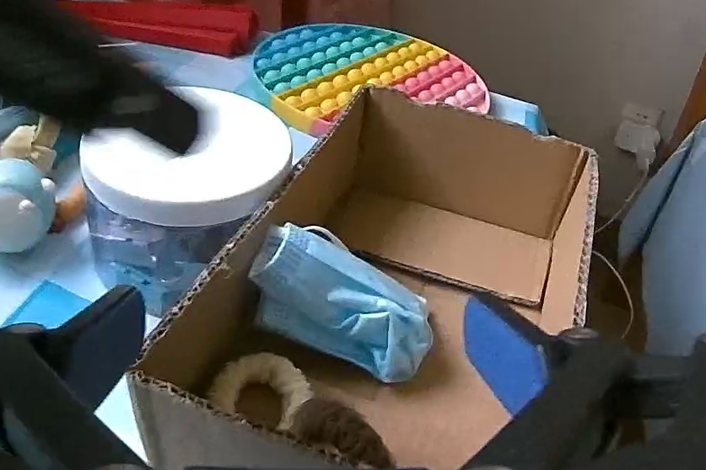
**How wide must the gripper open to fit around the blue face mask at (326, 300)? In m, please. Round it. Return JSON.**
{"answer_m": 0.04}

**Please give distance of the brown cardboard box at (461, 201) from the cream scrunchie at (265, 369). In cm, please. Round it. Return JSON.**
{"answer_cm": 17}

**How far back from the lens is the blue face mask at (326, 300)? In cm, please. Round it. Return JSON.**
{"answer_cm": 25}

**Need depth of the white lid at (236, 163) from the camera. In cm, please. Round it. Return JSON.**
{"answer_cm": 27}

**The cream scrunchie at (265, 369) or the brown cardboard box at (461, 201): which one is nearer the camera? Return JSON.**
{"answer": "cream scrunchie"}

